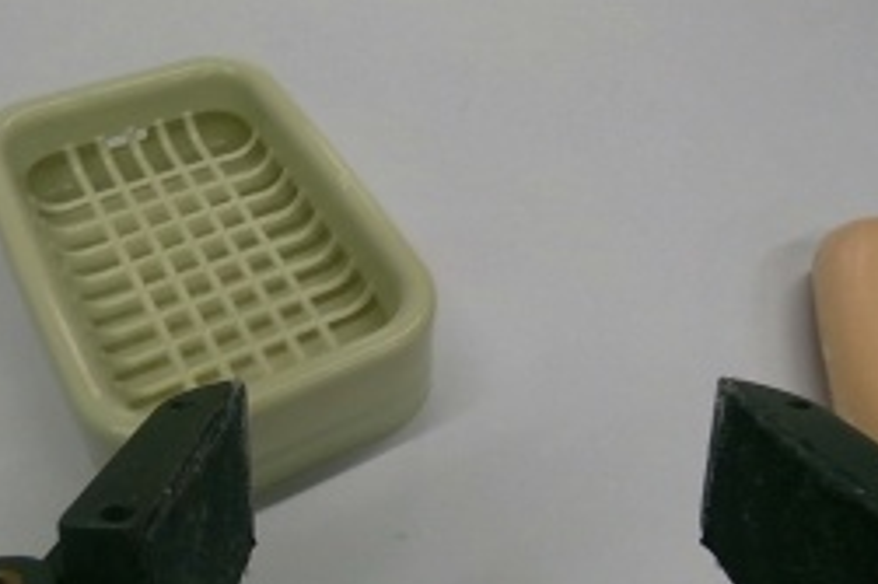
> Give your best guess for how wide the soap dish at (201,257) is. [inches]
About 3.3 in across.
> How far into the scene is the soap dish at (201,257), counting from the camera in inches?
Looks like 7.8 in.
